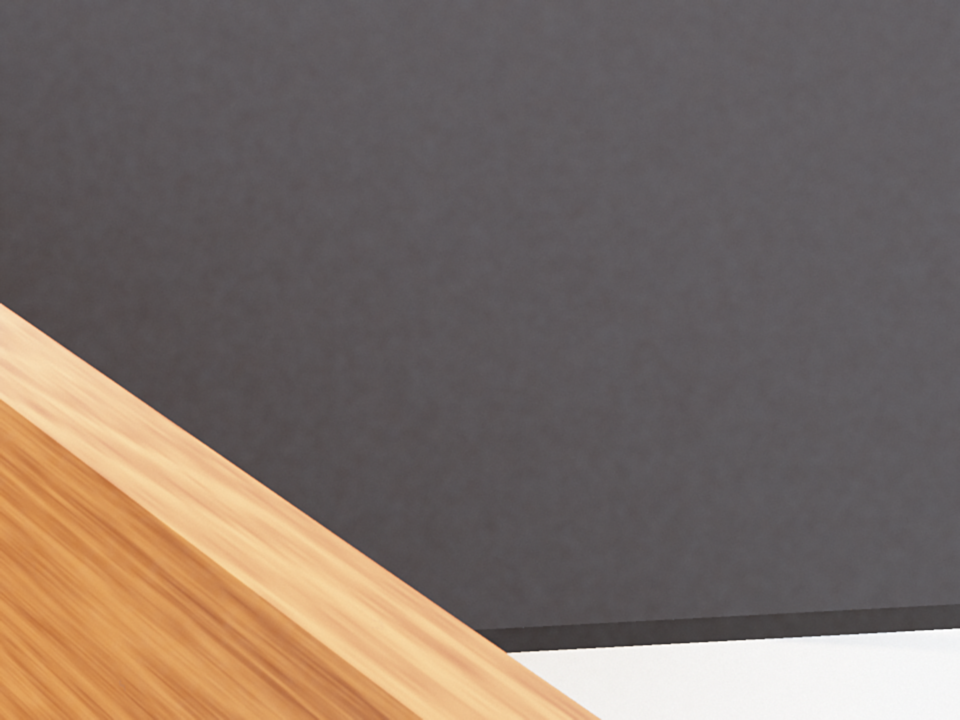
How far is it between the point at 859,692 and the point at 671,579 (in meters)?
0.196

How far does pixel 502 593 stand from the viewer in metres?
0.922

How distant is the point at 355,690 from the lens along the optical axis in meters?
0.376

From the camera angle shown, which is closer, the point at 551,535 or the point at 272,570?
the point at 272,570

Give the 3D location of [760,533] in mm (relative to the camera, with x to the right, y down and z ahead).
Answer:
(104, 64, 913)

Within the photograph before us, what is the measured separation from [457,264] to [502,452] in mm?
76

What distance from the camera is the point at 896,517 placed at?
911mm

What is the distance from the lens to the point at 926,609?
3.045 ft

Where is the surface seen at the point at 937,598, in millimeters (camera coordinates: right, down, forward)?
(172, 89, 926)

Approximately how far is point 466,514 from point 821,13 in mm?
225

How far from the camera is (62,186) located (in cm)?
85.2

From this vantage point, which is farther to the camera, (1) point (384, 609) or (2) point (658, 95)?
(2) point (658, 95)

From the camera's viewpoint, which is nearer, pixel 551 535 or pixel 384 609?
pixel 384 609

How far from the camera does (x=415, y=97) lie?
84.1 centimetres

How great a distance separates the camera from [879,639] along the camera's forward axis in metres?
1.119

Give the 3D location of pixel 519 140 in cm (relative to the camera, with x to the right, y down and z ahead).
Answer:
(1.4, -7.5, 84.8)

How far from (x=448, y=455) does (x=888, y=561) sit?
0.557 ft

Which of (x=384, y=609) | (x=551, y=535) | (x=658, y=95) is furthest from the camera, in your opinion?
(x=551, y=535)

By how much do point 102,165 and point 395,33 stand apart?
112 mm

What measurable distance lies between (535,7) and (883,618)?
0.273 metres

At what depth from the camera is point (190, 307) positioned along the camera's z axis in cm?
87.2

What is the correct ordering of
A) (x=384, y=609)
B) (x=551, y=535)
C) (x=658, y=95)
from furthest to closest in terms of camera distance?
1. (x=551, y=535)
2. (x=658, y=95)
3. (x=384, y=609)

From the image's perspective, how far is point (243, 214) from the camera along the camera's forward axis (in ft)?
2.813
